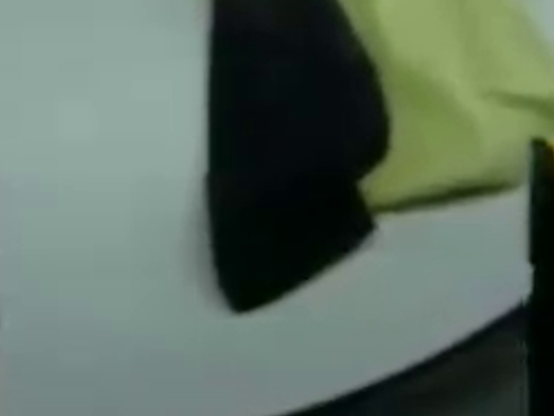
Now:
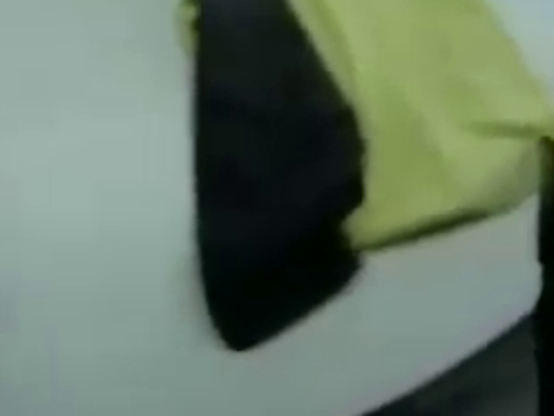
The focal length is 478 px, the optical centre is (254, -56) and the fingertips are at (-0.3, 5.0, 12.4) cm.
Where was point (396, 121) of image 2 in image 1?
[415, 80]
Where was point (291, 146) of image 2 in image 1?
[309, 94]
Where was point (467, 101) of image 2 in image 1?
[487, 69]
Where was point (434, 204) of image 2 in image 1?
[452, 169]
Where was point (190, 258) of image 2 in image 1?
[199, 217]
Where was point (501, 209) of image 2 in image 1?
[515, 183]
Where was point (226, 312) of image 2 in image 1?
[232, 272]
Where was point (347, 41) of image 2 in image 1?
out of view
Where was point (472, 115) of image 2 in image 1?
[491, 83]
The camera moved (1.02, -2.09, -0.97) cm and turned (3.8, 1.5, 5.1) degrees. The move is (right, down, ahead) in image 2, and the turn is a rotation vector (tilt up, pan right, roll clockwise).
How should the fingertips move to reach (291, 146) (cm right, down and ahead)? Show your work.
Same point in image 1: (309, 94)
Lens distortion: too large to triangulate
Estimated depth ≈ 26.9 cm
Right of the camera ≈ 2.2 cm
Down from the camera ≈ 12.1 cm
From the fingertips = (right, down, depth) − fingertips = (2.2, 12.1, 26.9) − (-0.3, 5.0, 12.4) = (2.5, 7.1, 14.5) cm
Between the fingers? no
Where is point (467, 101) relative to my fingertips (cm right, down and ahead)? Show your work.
Same point in image 1: (487, 69)
Lens distortion: too large to triangulate
Estimated depth ≈ 32.3 cm
Right of the camera ≈ 16.2 cm
Down from the camera ≈ 11.9 cm
From the fingertips = (right, down, depth) − fingertips = (16.2, 11.9, 32.3) − (-0.3, 5.0, 12.4) = (16.5, 6.9, 19.9) cm
Between the fingers? no
